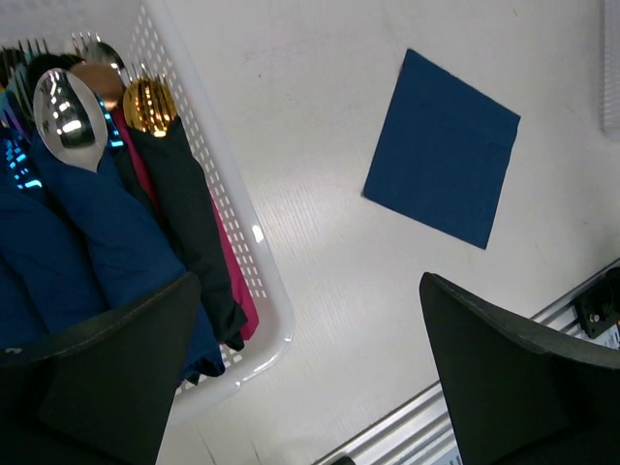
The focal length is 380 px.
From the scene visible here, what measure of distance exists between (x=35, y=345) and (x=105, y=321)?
1.7 centimetres

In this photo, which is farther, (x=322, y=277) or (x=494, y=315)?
(x=322, y=277)

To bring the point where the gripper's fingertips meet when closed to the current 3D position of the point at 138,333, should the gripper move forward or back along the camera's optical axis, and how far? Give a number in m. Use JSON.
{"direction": "back", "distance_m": 0.050}

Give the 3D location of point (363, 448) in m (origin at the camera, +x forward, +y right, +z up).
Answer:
(0.452, 0.062, -0.251)

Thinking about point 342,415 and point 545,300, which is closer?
point 342,415

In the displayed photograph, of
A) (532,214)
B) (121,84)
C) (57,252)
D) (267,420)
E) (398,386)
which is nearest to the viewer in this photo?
(57,252)

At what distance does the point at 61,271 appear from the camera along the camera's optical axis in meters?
0.242

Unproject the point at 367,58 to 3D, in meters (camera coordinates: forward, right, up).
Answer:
(0.447, 0.066, 0.213)

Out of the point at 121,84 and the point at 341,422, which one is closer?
the point at 121,84

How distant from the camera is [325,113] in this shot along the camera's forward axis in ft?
1.411

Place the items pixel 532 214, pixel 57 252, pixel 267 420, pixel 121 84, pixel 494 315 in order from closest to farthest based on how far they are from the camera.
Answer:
pixel 494 315
pixel 57 252
pixel 121 84
pixel 267 420
pixel 532 214

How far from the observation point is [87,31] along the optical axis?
318 mm

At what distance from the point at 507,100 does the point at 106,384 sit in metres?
0.586

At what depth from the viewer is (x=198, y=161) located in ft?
1.019

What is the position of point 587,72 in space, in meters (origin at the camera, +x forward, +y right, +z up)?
(0.580, 0.425, 0.257)

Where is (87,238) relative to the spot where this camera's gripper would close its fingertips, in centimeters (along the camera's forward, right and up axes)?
(10.1, -14.7, 1.7)

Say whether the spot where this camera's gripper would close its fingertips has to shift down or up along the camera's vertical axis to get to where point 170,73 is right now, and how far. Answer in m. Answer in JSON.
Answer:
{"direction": "up", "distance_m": 0.143}

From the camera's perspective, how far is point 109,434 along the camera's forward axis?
0.086 m

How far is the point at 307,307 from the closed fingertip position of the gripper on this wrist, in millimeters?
282

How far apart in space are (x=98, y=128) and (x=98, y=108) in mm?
14

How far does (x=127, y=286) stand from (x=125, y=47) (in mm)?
217

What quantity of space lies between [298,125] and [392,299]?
233 millimetres

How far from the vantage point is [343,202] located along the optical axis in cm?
43.8

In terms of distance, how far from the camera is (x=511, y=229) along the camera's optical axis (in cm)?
52.8

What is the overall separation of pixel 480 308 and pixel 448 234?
407 mm

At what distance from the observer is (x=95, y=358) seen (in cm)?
8.0

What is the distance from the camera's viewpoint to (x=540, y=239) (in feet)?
1.797
